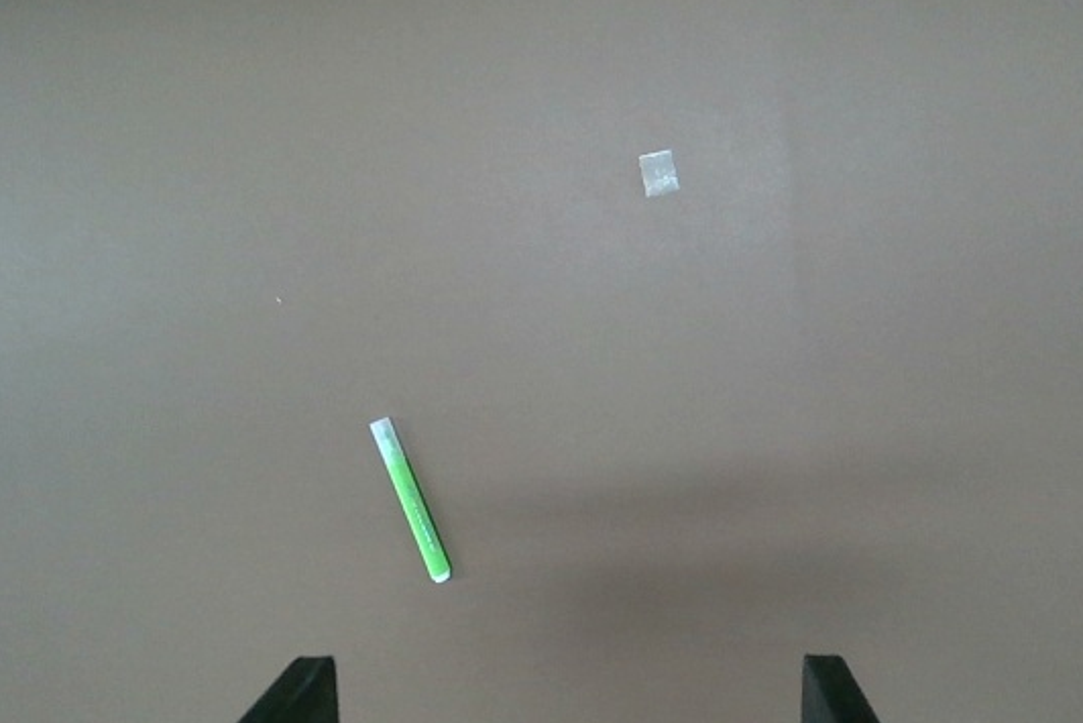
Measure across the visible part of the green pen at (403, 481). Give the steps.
True size ~ 13.2 cm
Opposite edges: (379, 421), (445, 581)
Size in pixels = sqrt((445 - 379)**2 + (581 - 421)**2) = 173 px
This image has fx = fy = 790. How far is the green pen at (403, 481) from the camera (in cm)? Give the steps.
Depth = focal length * true size / size in pixels = 790 * 13.2 / 173 = 60.3 cm
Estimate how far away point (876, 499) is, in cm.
56.9
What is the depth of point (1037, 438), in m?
0.553
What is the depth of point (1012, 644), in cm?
57.2
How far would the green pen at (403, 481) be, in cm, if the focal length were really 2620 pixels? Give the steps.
Depth = focal length * true size / size in pixels = 2620 * 13.2 / 173 = 199.9 cm
